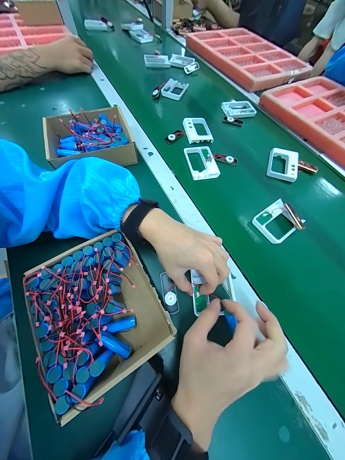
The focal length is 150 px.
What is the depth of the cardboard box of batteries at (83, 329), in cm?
20.4
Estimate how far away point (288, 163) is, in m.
0.376
